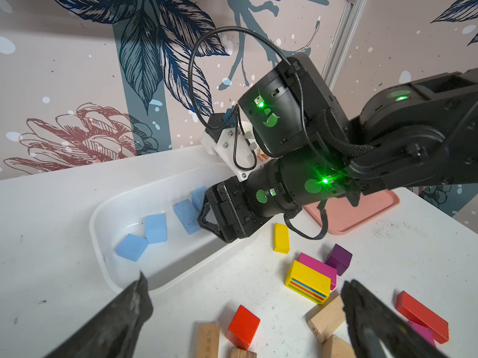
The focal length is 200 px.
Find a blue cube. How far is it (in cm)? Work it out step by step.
Location: (130, 249)
Edges: (122, 240), (142, 254)
Size in pixels = sqrt((142 - 122)**2 + (254 - 240)**2) = 24 px
Physical size ~ 3.6 cm
Depth = focal length * physical size / size in pixels = 200 * 3.6 / 24 = 30.0 cm
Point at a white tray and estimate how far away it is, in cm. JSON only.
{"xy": [174, 261], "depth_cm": 30.5}
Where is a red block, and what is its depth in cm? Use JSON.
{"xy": [411, 308], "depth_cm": 29.7}
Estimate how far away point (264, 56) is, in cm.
57.6
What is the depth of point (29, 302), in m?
0.240
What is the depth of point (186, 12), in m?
0.418
